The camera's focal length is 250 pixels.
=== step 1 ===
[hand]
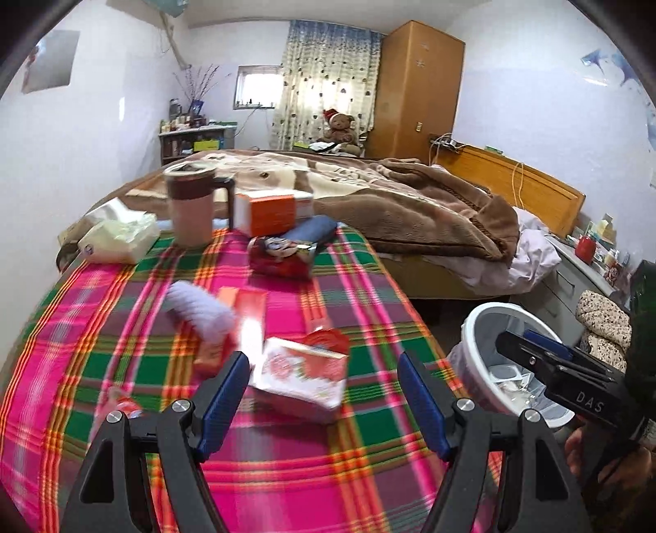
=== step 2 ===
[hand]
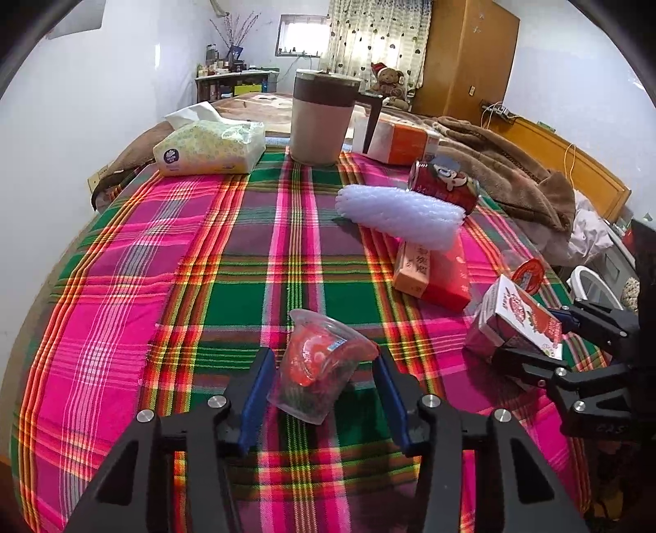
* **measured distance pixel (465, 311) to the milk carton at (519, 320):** 51 mm.
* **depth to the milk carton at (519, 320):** 124 mm.
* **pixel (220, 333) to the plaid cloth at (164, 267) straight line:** 78 mm.
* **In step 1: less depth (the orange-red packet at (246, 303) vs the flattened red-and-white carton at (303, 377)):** The flattened red-and-white carton.
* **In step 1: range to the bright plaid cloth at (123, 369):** 184 mm.
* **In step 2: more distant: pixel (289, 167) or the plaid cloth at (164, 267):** Pixel (289, 167).
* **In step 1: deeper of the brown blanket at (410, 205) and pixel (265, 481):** The brown blanket at (410, 205).
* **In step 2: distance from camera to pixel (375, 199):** 194 mm.
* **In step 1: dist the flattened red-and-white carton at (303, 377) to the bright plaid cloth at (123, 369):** 188 mm.
